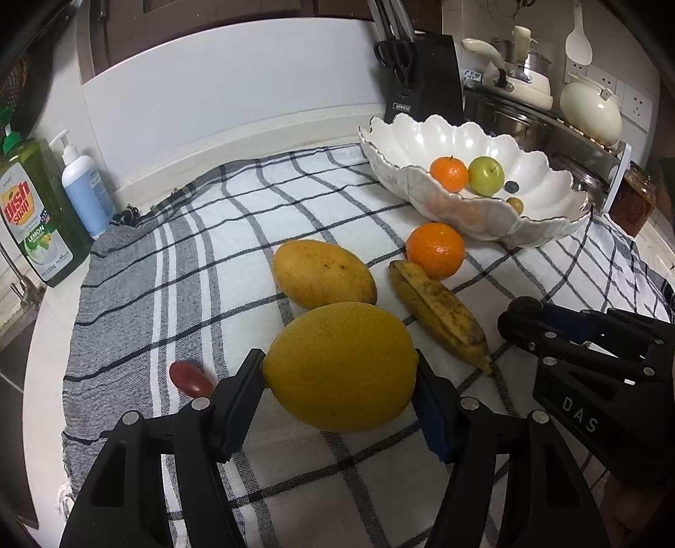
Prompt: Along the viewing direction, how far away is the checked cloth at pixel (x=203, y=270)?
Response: 21.5 centimetres

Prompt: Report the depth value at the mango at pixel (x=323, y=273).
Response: 16.1 centimetres

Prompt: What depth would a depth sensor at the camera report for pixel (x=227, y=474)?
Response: 10.9 centimetres

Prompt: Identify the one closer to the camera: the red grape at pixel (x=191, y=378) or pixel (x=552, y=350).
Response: pixel (x=552, y=350)

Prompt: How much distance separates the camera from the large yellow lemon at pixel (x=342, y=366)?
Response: 8.3 centimetres

